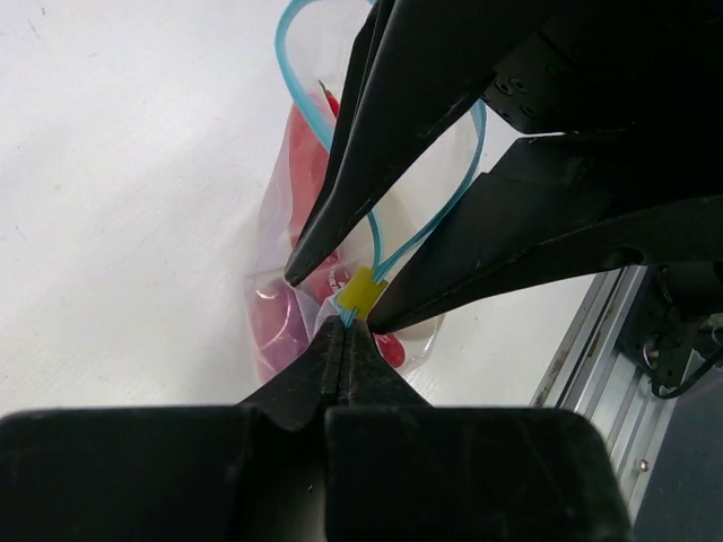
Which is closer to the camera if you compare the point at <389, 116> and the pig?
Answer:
pig not visible
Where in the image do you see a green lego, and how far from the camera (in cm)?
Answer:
not in the image
